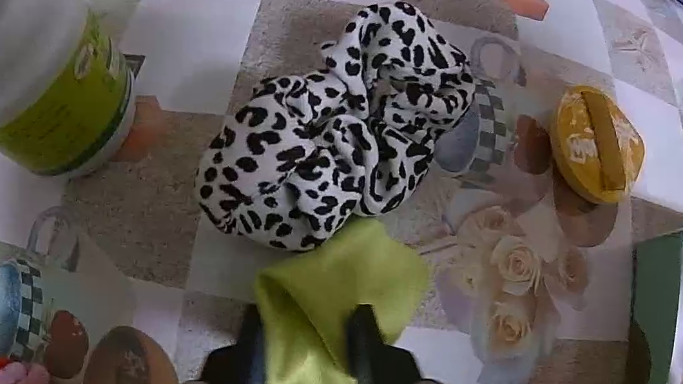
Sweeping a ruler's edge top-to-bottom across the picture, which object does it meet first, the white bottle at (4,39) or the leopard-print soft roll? the white bottle
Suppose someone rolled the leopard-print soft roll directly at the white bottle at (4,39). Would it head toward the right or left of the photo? left
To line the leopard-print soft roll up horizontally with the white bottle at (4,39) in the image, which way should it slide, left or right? left
